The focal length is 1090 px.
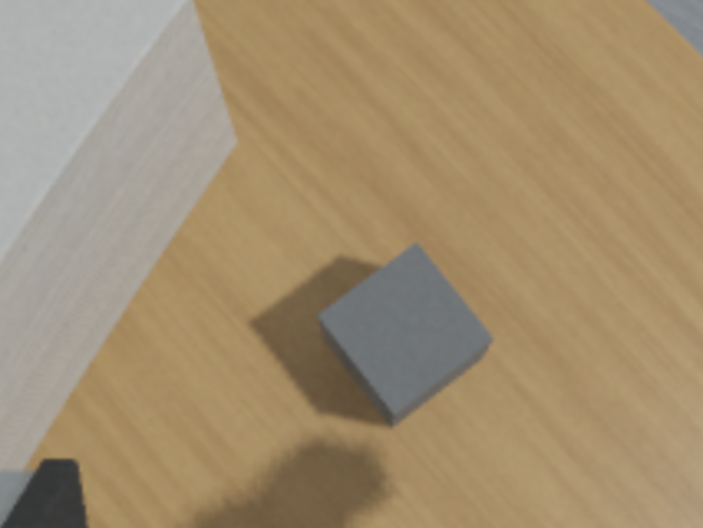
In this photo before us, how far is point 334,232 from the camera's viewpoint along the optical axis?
10.38 inches

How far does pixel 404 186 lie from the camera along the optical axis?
26.6 centimetres

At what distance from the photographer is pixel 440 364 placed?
0.228 m

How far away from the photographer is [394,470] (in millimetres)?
249

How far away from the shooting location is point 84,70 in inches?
7.51

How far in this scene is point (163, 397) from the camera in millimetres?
254
